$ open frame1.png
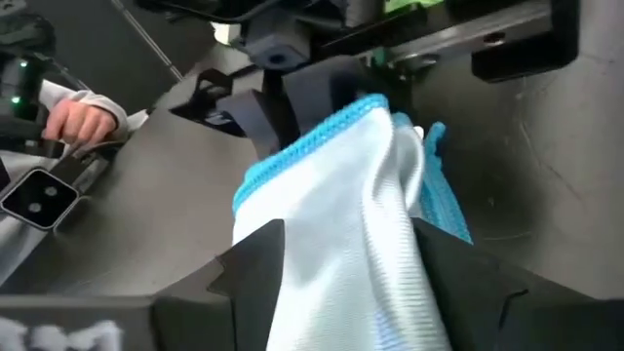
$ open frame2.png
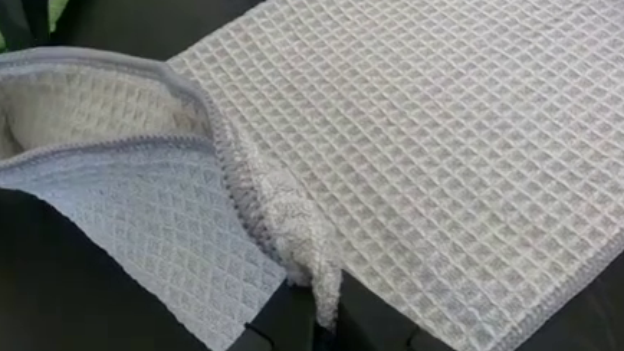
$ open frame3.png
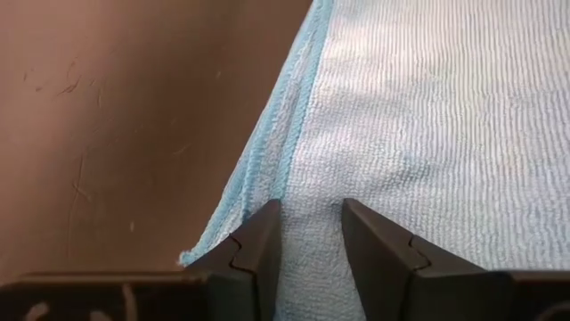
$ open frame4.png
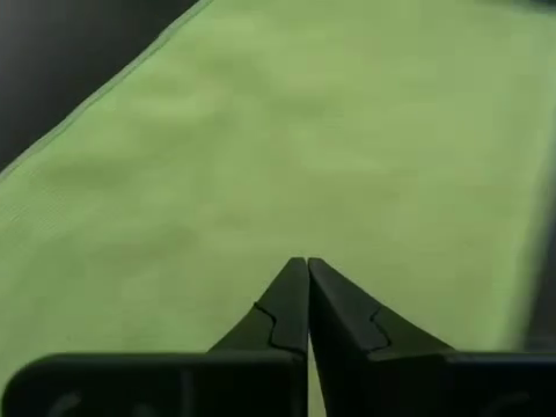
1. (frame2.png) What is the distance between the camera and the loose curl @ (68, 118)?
17 centimeters
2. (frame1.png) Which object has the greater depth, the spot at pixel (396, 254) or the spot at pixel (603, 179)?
the spot at pixel (603, 179)
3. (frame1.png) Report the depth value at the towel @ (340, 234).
10 centimeters
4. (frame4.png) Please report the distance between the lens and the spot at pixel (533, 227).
16 centimeters
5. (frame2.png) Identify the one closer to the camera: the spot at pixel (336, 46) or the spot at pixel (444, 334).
the spot at pixel (444, 334)
